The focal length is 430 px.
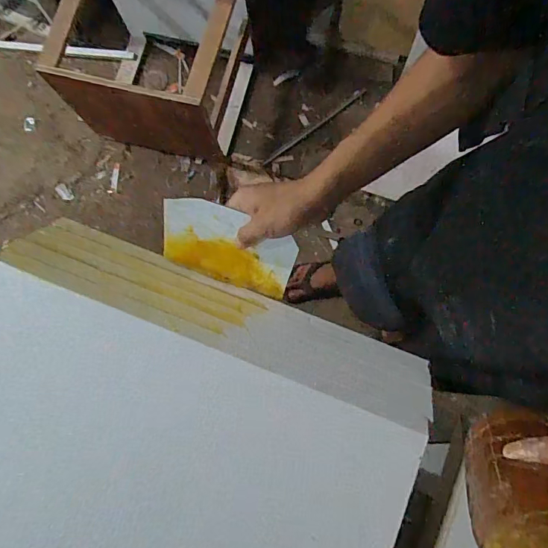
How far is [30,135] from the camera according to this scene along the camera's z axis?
1492mm

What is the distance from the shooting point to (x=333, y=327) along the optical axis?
511mm

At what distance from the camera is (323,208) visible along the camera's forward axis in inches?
16.47

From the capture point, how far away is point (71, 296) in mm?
450

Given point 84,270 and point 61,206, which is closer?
point 84,270

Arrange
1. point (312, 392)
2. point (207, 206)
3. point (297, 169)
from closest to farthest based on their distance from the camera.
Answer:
point (312, 392), point (207, 206), point (297, 169)

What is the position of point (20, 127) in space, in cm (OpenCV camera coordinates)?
(-86.9, -50.3, 148.5)

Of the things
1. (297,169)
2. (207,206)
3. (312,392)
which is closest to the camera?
(312,392)

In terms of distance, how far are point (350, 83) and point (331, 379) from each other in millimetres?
1314

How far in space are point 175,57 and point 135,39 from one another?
0.471 ft

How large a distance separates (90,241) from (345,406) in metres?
0.36

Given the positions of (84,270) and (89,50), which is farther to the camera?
(89,50)

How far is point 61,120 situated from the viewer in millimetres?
1517

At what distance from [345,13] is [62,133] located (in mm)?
1034

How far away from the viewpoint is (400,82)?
0.38m

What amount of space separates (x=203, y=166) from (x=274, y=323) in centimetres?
106.2

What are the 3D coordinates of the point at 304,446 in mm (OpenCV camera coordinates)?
(30, 170, 419)

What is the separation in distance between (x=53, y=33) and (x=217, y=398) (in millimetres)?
1527

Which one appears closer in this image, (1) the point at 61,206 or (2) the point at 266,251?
(2) the point at 266,251

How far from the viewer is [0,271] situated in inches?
18.06

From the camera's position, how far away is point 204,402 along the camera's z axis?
43.1cm

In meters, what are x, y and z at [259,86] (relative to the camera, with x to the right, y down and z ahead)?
(-0.050, -0.638, 1.461)

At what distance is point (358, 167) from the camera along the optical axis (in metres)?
0.40
